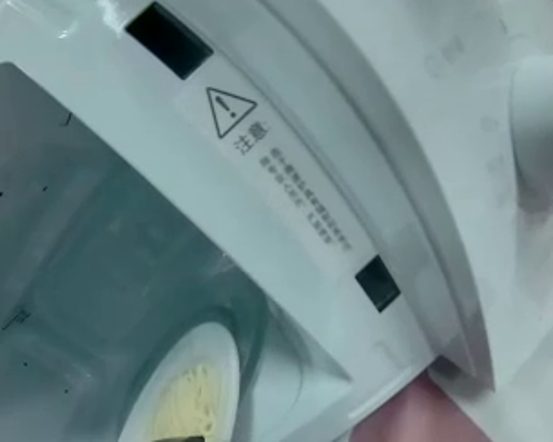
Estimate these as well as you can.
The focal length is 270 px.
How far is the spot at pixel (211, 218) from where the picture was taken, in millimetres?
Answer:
About 77mm.
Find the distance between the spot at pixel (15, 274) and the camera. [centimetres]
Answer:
20.7cm from the camera.
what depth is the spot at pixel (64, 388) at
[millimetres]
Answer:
232mm.
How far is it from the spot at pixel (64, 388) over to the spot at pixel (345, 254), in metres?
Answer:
approx 0.371m
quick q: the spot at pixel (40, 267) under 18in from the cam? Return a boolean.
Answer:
true
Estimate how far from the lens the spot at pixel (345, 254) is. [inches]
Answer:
It's roughly 3.6in from the lens.
